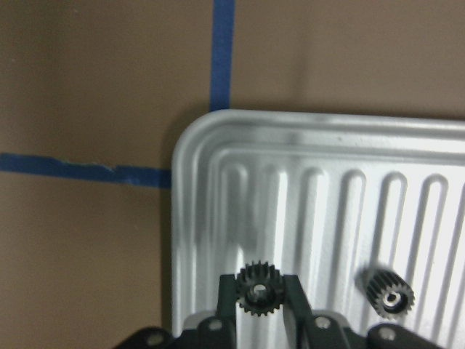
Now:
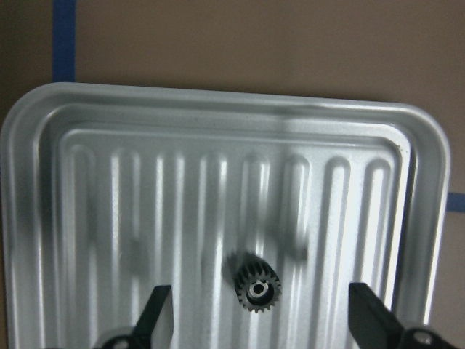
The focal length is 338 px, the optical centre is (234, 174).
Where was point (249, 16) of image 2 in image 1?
[397, 39]
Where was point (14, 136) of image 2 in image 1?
[182, 156]
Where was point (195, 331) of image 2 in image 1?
hidden
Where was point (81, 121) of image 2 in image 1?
[235, 141]
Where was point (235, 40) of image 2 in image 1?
[381, 63]
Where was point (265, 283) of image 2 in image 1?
[398, 294]
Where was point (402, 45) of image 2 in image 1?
out of view
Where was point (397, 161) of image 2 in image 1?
out of view
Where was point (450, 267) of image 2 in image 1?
out of view
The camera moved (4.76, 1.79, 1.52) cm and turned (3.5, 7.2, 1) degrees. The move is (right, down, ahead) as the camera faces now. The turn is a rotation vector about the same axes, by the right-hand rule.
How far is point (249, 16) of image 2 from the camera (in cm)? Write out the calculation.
Match in image 1: (397, 39)
Lens distortion: small
With the camera's turn undone = (397, 39) rotated by (-3.5, -7.2, -1) degrees = (343, 66)
Parallax in x = 343 − 249 = 94 px
Pixels from centre = 343 − 234 = 109 px
Depth = (focal length × move right − pixels from centre × move ahead) / parallax = (338 × 4.76 − 109 × 1.52) / 94 = (1608.88 − 165.68) / 94 = 1443.2 / 94 = 15.4 cm
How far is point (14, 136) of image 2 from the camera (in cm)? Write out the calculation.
Match in image 1: (182, 156)
Lens distortion: small
With the camera's turn undone = (182, 156) rotated by (-3.5, -7.2, -1) degrees = (137, 178)
Parallax in x = 137 − 14 = 123 px
Pixels from centre = 137 − 234 = -97 px
Depth = (focal length × move right − pixels from centre × move ahead) / parallax = (338 × 4.76 − (-97) × 1.52) / 123 = (1608.88 − (-147.44)) / 123 = 1756.32 / 123 = 14.3 cm
